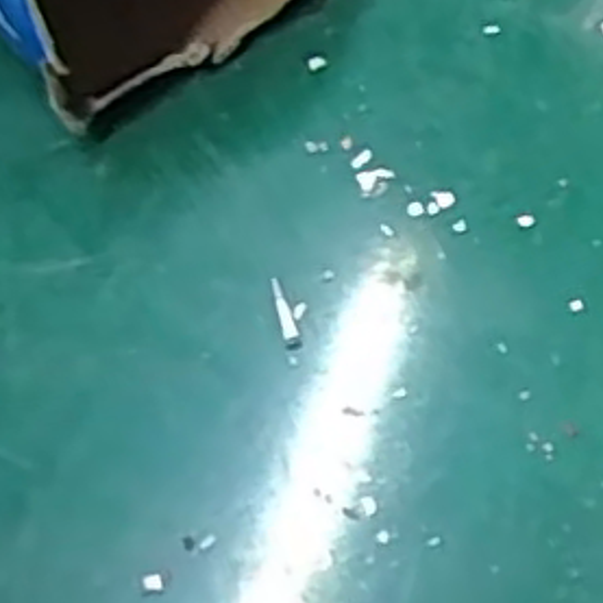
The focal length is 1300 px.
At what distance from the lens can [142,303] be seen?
0.476 meters

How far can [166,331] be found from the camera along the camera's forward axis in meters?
0.471

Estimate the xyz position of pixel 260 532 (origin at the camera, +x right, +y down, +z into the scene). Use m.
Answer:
(-0.013, 0.074, 0.429)

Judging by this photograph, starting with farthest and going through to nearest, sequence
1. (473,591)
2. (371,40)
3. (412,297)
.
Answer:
(371,40), (412,297), (473,591)

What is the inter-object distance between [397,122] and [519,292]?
87 millimetres

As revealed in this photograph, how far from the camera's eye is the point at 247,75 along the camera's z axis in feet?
1.696

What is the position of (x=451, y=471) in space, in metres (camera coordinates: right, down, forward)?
(0.050, 0.056, 0.433)

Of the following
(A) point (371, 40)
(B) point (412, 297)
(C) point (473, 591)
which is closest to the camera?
(C) point (473, 591)

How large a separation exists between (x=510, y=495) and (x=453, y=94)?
0.536 ft

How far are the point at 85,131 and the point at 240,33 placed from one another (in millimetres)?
73

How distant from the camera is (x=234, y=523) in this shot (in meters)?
0.432

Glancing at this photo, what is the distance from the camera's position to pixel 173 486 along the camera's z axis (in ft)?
1.447

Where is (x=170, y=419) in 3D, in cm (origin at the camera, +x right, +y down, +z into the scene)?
(-4.4, 4.0, 45.5)

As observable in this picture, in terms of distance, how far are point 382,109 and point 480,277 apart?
0.274 ft

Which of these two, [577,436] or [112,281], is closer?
[577,436]

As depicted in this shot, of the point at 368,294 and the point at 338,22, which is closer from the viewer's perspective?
the point at 368,294

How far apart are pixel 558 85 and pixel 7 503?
0.835ft

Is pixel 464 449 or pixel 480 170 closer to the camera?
pixel 464 449

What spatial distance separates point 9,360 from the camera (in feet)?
1.538

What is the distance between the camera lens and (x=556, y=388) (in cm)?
44.3

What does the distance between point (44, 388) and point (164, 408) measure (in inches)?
1.67

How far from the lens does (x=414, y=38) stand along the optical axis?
1.713 ft

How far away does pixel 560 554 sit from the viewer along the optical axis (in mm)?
414
